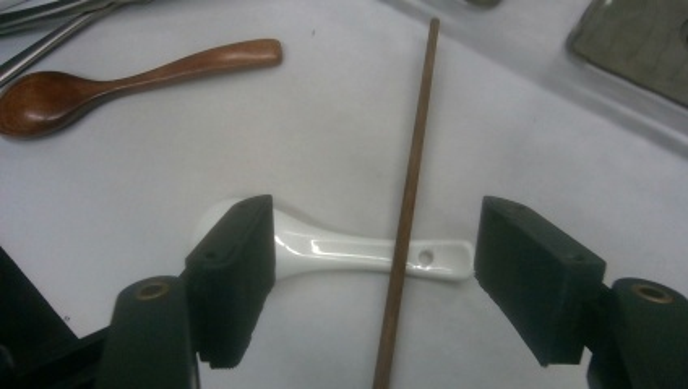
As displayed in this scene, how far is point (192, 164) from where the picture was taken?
19.0 centimetres

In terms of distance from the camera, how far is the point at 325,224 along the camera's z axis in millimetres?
172

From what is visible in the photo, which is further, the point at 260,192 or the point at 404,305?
the point at 260,192

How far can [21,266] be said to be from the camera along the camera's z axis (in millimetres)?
188

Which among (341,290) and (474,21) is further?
(474,21)

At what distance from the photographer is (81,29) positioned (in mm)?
225

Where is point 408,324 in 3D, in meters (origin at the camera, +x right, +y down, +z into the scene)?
(0.028, 0.057, 0.155)

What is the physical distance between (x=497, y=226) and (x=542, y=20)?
15.1cm

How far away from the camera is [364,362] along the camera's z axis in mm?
154

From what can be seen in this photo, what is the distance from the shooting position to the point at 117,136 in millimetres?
201

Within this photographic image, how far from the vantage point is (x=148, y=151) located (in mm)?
196

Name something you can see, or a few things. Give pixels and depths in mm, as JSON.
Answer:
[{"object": "chopstick", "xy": [414, 162], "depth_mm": 173}]

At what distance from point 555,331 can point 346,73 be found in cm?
15.9

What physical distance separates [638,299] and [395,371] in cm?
11.0

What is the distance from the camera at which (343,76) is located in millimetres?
191

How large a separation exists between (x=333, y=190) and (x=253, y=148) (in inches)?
1.95

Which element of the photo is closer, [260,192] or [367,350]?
[367,350]

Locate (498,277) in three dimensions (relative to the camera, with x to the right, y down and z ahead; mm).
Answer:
(40, 21, 90)
